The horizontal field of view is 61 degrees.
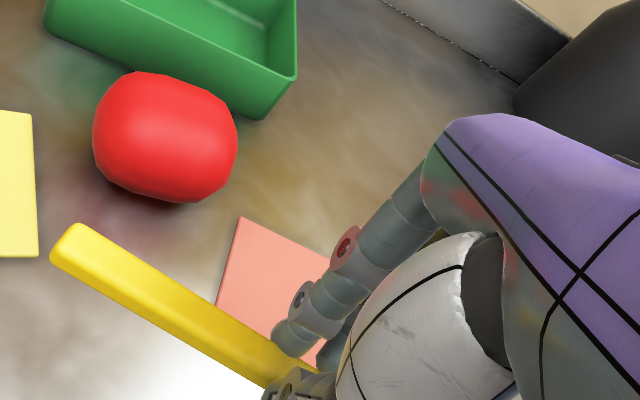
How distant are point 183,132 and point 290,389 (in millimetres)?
176

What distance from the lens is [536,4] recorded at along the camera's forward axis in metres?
1.159

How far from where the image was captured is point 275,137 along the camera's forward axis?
0.414 m

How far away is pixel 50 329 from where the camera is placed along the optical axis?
25.3 cm

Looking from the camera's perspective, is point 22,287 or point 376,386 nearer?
point 376,386

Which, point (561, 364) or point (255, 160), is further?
point (255, 160)

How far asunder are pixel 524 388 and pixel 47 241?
0.846ft

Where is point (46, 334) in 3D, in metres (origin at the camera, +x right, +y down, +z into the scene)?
(-0.125, 0.062, 0.250)

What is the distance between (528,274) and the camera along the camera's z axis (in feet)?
0.244

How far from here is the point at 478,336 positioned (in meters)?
0.087

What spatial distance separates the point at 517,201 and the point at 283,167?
1.047 feet

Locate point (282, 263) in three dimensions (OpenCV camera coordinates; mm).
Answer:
(-24, 40, 347)

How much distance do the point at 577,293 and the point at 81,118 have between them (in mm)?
316

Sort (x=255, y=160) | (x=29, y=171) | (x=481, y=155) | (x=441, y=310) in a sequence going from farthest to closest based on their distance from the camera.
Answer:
(x=255, y=160) → (x=29, y=171) → (x=481, y=155) → (x=441, y=310)

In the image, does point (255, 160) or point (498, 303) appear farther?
point (255, 160)

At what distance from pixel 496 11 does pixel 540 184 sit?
64.9cm

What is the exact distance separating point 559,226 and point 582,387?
22 mm

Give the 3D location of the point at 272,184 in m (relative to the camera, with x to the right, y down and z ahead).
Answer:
(-0.033, -0.011, 0.385)

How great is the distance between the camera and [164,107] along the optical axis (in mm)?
283

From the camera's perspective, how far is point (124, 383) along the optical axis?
258 millimetres

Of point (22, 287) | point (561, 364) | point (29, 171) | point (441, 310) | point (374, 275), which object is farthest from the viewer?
point (29, 171)

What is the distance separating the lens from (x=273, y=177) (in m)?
0.389

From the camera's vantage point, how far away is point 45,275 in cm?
26.4
